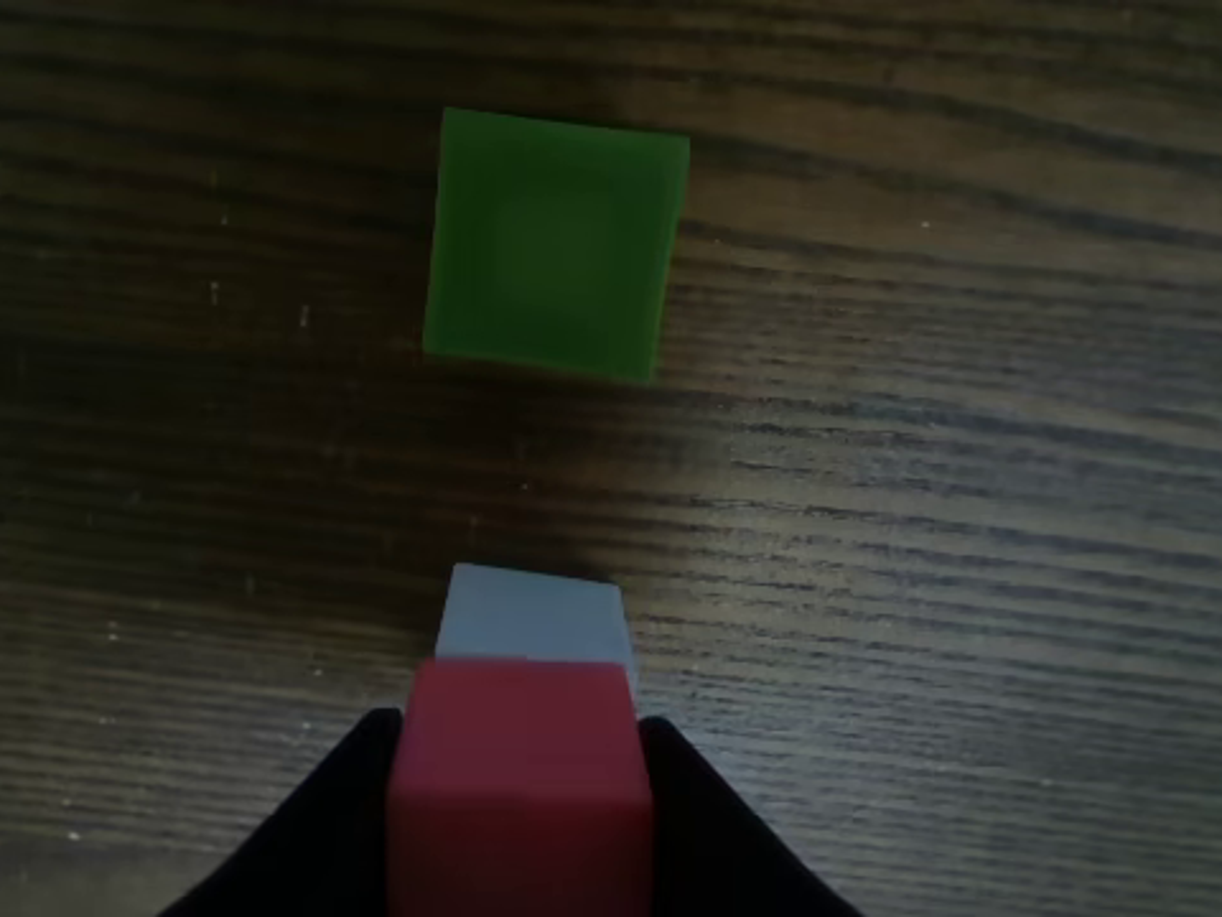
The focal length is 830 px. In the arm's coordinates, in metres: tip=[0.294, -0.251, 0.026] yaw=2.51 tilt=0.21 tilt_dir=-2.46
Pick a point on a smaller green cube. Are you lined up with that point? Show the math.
Smaller green cube: pixel (558, 192)
Where the gripper would land: (510, 766)
Gap right in the picture ≈ 0.006 m
Gap up in the picture ≈ 0.064 m
Picture right, in the arm's axes = (cos(yaw), sin(yaw)) = (cos(2.51), sin(2.51)) = (-0.807, 0.590)
Picture up, in the arm's axes = (-sin(yaw), cos(yaw)) = (-0.590, -0.807)
Move = gap right · picture right + gap up · picture up = 0.006 · (-0.807, 0.590) + 0.064 · (-0.590, -0.807) = (-0.043, -0.048) m
New position = tip + move = (0.294, -0.251) + (-0.043, -0.048) = (0.251, -0.299) m
Length of the move = √((-0.043)² + (-0.048)²) = 0.064 m
Lined up (within 0.02 m)? 0.064 ≥ 0.02, so no
